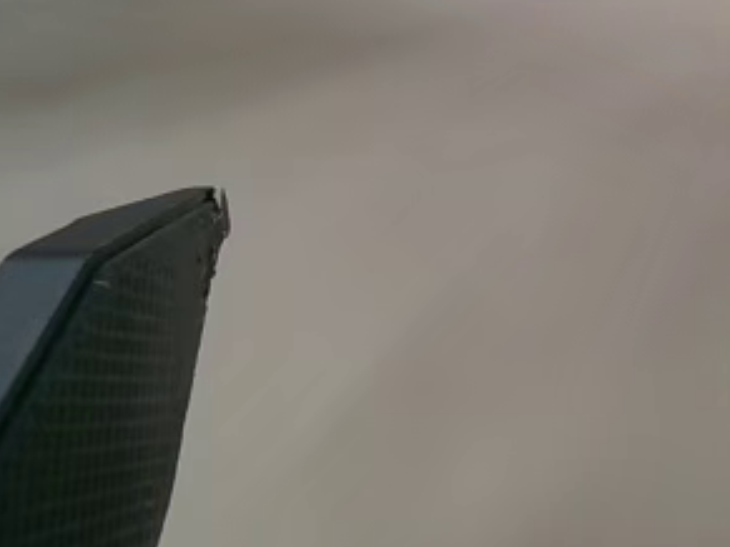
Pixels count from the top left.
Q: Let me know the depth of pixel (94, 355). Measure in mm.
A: 75mm
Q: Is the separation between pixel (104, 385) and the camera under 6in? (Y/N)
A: Y
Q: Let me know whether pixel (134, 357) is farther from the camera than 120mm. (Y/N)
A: N
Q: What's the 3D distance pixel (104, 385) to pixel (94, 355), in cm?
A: 0.3cm
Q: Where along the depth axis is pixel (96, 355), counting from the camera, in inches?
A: 3.0in
